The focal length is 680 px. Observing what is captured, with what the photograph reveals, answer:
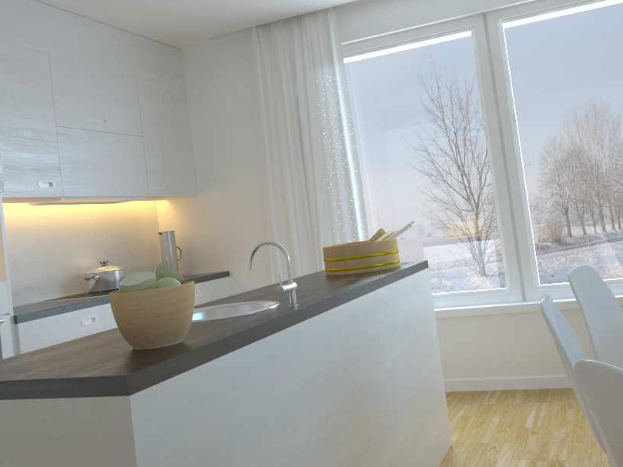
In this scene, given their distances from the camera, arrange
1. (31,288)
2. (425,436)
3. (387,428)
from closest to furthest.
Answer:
(387,428) → (425,436) → (31,288)

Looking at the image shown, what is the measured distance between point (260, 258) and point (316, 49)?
1.58 metres

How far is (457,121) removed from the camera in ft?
14.9

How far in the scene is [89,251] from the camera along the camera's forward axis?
15.5 ft

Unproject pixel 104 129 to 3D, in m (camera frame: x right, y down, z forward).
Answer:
(-1.32, -0.67, 4.38)

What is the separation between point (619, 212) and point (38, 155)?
3.47 meters

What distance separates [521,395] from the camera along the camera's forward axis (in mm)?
4241

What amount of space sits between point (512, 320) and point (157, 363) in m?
3.38

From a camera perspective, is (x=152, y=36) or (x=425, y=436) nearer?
(x=425, y=436)

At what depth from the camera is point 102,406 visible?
1.37 metres

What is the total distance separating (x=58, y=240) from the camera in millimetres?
4462

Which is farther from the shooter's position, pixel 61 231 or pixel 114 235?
pixel 114 235

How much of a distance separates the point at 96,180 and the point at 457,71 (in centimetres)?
245

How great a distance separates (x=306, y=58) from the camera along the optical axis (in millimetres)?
4781

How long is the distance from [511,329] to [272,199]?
1.88 meters

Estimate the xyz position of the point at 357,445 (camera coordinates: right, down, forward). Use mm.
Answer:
(159, 723, 2373)

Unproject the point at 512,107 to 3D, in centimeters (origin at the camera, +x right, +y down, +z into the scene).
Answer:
(132, -83, 438)

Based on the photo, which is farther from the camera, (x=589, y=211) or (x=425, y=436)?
(x=589, y=211)

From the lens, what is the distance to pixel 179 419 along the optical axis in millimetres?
1479

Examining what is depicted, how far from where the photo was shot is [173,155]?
5046 millimetres

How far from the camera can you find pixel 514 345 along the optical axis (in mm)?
4395

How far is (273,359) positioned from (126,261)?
3.40 meters

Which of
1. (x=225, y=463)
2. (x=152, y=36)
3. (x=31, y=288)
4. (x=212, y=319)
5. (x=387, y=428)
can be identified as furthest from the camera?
(x=152, y=36)
